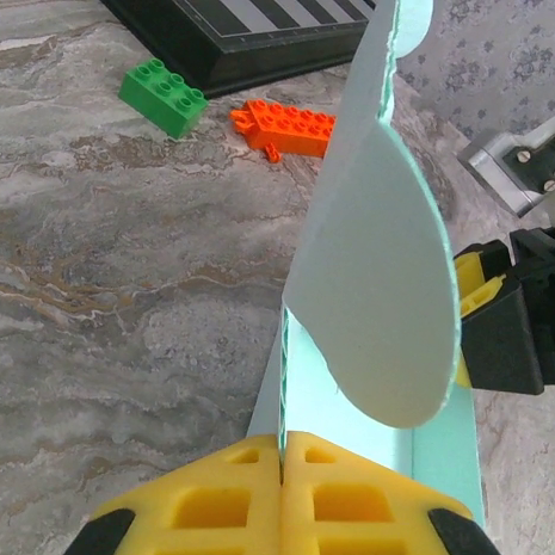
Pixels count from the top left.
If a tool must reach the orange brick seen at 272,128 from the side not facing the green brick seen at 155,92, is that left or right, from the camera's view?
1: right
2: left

1

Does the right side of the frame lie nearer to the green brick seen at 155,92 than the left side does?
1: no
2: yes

1

